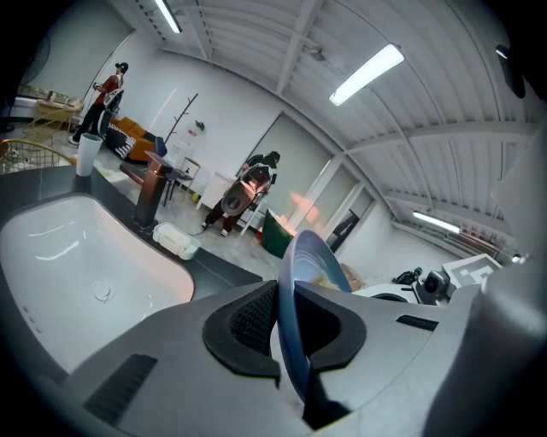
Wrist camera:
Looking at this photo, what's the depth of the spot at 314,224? 3.19 m
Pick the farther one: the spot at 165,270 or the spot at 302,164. the spot at 302,164
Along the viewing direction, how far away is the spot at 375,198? 3.20 m
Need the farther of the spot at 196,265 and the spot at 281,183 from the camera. the spot at 281,183
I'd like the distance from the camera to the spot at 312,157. 2.78 m
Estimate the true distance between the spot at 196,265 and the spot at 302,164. 2.93 m
